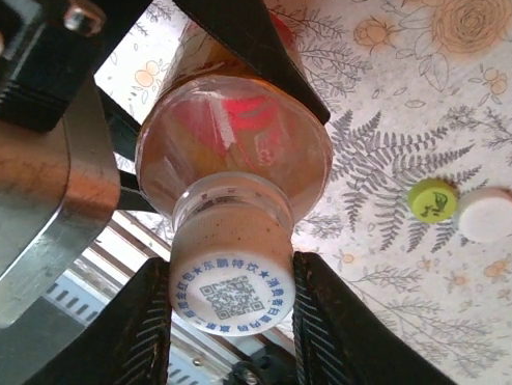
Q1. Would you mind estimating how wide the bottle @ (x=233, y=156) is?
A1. Just about 0.059 meters.

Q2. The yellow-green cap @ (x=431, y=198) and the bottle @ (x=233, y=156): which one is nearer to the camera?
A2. That would be the bottle.

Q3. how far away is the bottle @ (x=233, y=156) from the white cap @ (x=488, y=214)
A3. approx 0.241 meters

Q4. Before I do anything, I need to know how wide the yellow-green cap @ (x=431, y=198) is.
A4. I'd put it at 0.030 meters.

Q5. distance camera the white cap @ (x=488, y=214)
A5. It's roughly 0.274 meters from the lens.

